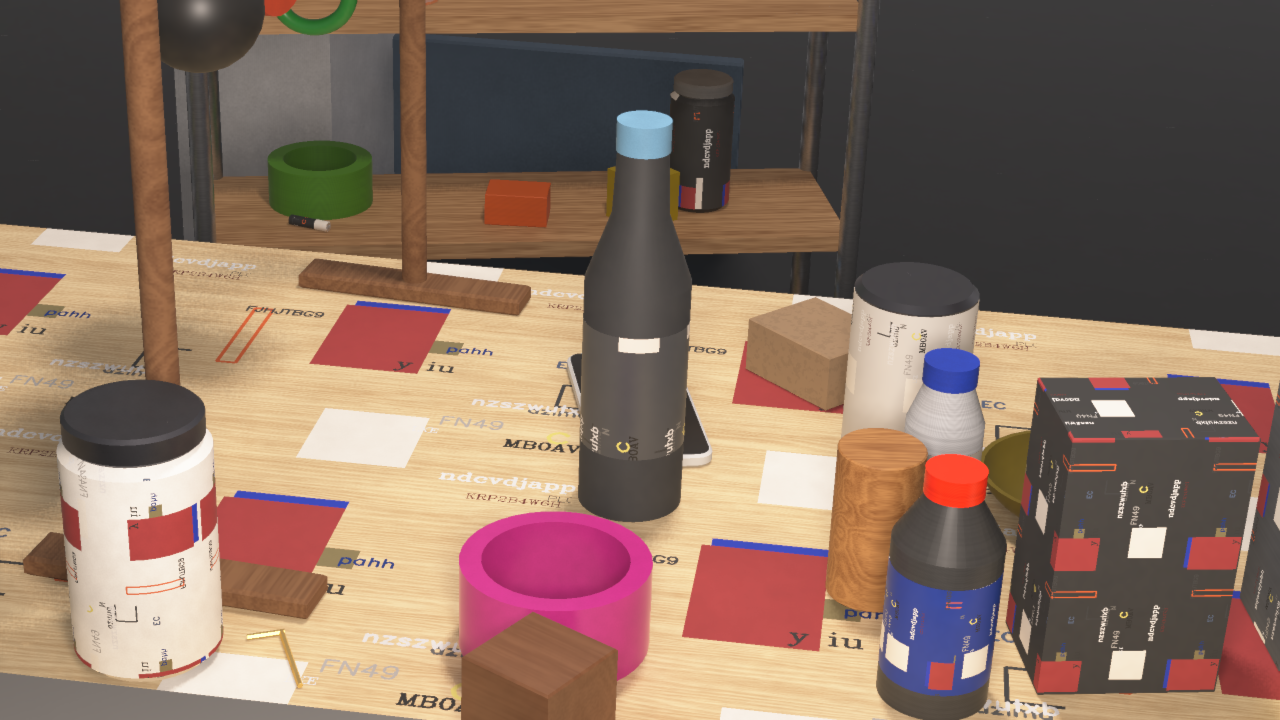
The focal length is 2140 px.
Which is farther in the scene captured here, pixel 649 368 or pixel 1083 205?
pixel 1083 205

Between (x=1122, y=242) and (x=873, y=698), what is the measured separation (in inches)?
101.97

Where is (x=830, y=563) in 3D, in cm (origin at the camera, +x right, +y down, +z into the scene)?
(10.2, 10.9, 114.9)

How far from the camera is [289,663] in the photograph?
107.5 centimetres

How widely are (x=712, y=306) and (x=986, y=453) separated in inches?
11.84

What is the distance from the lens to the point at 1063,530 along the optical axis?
1.036 meters

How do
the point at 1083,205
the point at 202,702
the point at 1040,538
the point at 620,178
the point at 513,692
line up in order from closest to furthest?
the point at 202,702, the point at 513,692, the point at 1040,538, the point at 620,178, the point at 1083,205

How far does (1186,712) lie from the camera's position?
3.507 feet

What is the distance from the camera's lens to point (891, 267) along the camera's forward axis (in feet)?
4.227

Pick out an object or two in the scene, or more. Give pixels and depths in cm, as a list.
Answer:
- hex key (286,649): 108.4 cm

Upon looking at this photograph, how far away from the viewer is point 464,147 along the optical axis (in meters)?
3.503

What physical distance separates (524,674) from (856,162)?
126.4 centimetres

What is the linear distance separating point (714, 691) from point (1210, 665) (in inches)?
9.86

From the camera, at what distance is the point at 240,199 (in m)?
2.243

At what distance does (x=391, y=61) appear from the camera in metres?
3.447

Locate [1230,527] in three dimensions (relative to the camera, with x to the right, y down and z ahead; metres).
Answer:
(0.288, 0.082, 1.043)

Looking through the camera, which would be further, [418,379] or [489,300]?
[489,300]

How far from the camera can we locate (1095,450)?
1018 millimetres
